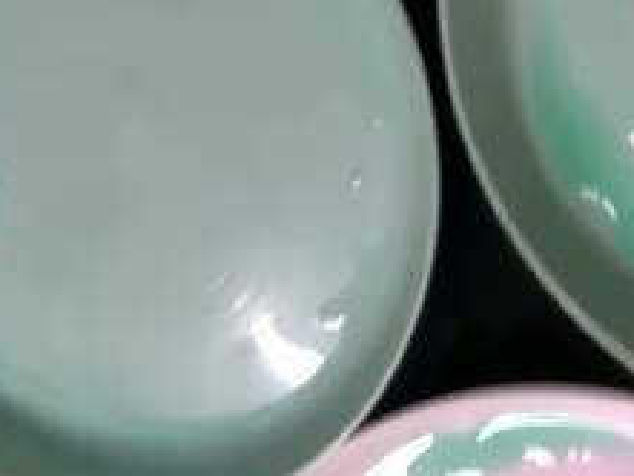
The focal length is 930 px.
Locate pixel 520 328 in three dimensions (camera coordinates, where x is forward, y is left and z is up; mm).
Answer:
(216, -47, -21)

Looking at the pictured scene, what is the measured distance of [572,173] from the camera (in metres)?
0.20

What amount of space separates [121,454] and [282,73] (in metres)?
0.12

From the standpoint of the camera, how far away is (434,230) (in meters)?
0.20

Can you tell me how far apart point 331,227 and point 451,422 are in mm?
54

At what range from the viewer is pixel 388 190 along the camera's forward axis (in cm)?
21.6

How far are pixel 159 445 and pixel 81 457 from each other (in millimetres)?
25

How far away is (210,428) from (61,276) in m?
0.06

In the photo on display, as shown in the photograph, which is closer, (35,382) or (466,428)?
(466,428)

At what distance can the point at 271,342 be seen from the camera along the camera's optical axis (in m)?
0.23

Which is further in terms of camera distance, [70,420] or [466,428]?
[70,420]

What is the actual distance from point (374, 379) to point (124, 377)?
3.01 inches

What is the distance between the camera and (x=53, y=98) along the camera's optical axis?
0.24 metres

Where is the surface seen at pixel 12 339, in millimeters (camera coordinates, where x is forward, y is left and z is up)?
(264, 88, -29)

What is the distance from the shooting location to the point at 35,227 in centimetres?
25.2

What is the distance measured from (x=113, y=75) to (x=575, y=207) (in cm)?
11.6

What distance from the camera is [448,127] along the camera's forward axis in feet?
0.68

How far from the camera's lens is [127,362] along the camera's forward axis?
0.25 meters

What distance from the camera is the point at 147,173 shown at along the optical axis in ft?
0.78

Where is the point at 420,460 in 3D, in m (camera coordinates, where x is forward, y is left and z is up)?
(0.217, -0.024, -0.053)
